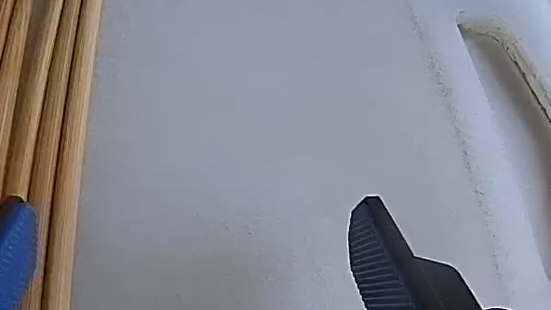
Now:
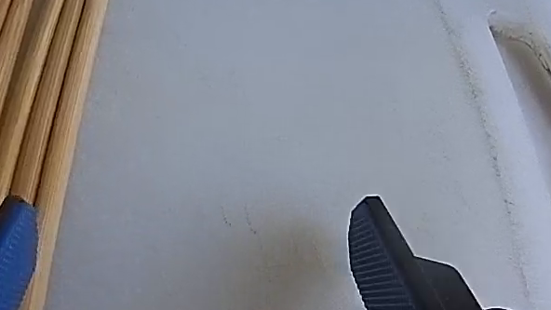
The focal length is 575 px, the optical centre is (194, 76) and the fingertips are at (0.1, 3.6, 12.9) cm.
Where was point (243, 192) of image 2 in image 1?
[239, 198]
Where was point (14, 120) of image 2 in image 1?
[23, 140]
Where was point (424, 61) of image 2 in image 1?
[399, 64]
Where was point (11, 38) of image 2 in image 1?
[12, 62]
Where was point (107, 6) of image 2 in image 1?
[99, 27]
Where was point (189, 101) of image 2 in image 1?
[184, 114]
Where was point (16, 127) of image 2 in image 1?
[26, 146]
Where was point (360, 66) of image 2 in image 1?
[340, 72]
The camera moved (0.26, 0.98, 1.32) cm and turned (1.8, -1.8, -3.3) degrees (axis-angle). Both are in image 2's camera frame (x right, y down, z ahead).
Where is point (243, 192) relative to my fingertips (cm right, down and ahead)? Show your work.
Same point in image 1: (239, 198)
Lens distortion: small
Corrected for the turn = (239, 198) rotated by (-1.8, 1.8, 3.3) degrees = (250, 220)
Parallax in y = 220 - 192 = 28 px
Pixels from centre = 220 - 76 = 144 px
Depth = (focal length * move down - pixels from centre * move ahead) / parallax = (575 * 0.98 - 144 * 1.32) / 28 = (563.5 - 190.08) / 28 = 373.42 / 28 = 13.3 cm
Right of the camera = (x - centre x) * depth / focal length = (243 - 194) * 13.3 / 575 = 1.1 cm
Down from the camera = (y - centre y) * depth / focal length = (192 - 76) * 13.3 / 575 = 2.7 cm
From the fingertips = (right, down, depth) - fingertips = (1.1, 2.7, 13.3) - (0.1, 3.6, 12.9) = (1.0, -0.9, 0.4) cm
Between the fingers? maybe
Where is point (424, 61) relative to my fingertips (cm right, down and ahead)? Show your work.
Same point in image 1: (399, 64)
Lens distortion: significant, but it mostly cancels in the depth
Corrected for the turn = (399, 64) rotated by (-1.8, 1.8, 3.3) degrees = (419, 95)
Parallax in y = 95 - 61 = 34 px
Pixels from centre = 95 - 76 = 19 px
Depth = (focal length * move down - pixels from centre * move ahead) / parallax = (575 * 0.98 - 19 * 1.32) / 34 = (563.5 - 25.08) / 34 = 538.42 / 34 = 15.8 cm
Right of the camera ≈ 6.8 cm
Down from the camera ≈ -0.4 cm
From the fingertips = (right, down, depth) - fingertips = (6.8, -0.4, 15.8) - (0.1, 3.6, 12.9) = (6.7, -4.0, 2.9) cm
Between the fingers? no
